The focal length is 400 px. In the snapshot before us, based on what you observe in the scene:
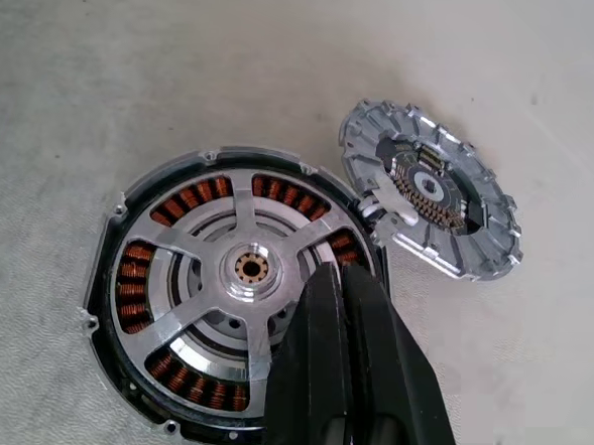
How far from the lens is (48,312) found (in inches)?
4.99

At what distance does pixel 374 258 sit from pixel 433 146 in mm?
94

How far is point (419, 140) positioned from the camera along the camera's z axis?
187 millimetres

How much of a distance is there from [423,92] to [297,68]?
72mm

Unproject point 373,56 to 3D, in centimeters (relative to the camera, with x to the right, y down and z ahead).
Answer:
(4.3, -9.3, 22.0)

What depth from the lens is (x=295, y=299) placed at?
106 millimetres

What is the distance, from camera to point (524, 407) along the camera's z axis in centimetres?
15.3

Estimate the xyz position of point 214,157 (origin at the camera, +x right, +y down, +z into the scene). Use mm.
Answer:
(-28, -22, 134)

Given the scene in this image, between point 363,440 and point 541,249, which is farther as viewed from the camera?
point 541,249

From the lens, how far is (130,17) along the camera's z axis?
0.185 m

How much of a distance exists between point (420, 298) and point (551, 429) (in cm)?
6.8

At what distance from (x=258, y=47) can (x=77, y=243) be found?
127 millimetres

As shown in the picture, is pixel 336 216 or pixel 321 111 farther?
pixel 321 111

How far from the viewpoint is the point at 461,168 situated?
7.44 inches

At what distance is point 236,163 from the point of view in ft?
0.454

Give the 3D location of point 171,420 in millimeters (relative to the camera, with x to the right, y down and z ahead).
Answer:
(-32, 51, 103)

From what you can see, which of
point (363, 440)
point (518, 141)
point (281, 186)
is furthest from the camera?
point (518, 141)

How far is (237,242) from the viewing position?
10.8cm

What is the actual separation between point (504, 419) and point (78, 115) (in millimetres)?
203

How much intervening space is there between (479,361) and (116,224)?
14.2 centimetres

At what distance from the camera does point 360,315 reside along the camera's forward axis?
0.077 meters

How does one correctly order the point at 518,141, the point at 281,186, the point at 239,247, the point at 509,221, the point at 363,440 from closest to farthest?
the point at 363,440, the point at 239,247, the point at 281,186, the point at 509,221, the point at 518,141

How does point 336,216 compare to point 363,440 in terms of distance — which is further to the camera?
point 336,216
